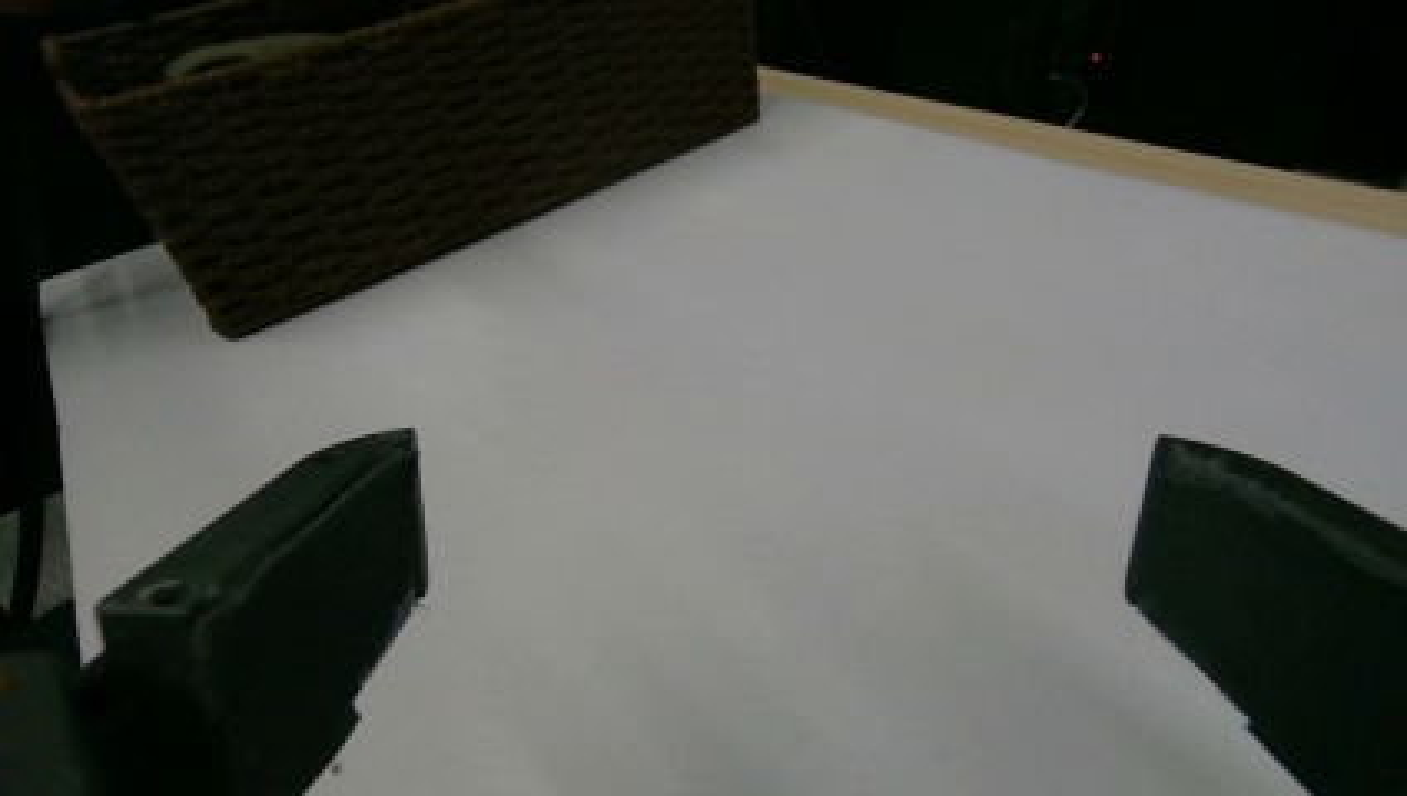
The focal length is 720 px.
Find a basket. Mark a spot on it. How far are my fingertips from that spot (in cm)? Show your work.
Where the fingertips would meet: at (759, 440), depth ≈ 11.2 cm
Basket: at (416, 134), depth ≈ 38.5 cm
Ahead = object depth − fingertip depth = 38.5 − 11.2 = 27.3 cm
Right of the fingertips ≈ -16.2 cm
Down from the fingertips ≈ -14.8 cm
Total distance = √(ahead² + right² + down²) = √(27.3² + (-16.2)² + (-14.8)²) = 35.0 cm
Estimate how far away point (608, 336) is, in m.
0.340
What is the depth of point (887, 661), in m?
0.198
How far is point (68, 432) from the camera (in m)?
0.341
